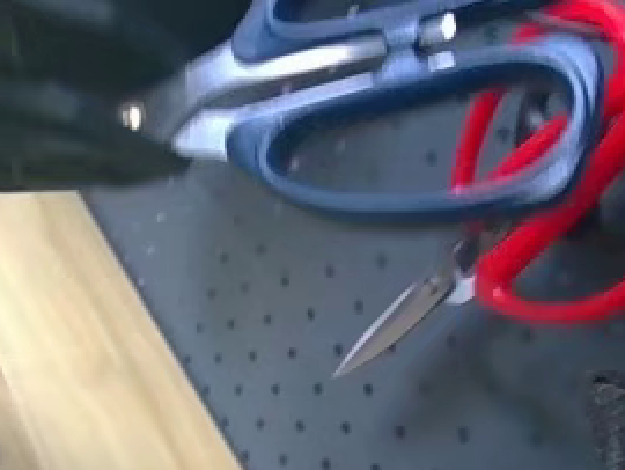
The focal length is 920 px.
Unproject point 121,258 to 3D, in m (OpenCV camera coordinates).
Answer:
(-0.118, 0.014, 0.557)

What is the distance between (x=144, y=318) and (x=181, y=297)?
0.040 meters

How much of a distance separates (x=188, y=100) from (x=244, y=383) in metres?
0.250

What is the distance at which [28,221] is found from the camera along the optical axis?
565mm

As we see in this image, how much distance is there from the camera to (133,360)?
487mm

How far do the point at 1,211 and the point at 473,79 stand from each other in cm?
45.1

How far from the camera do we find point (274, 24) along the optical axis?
204 mm

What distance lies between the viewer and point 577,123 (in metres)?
0.162

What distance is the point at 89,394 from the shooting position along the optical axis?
45.3cm

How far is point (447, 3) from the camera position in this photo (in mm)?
182

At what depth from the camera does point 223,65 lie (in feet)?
0.692

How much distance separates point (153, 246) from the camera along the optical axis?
0.520m

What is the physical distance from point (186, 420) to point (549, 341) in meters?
0.225

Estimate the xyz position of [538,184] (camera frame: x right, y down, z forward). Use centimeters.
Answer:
(3.8, -0.8, 16.2)

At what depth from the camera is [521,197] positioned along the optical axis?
0.163m

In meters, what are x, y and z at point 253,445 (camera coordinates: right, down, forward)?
(-0.029, 0.102, 0.436)
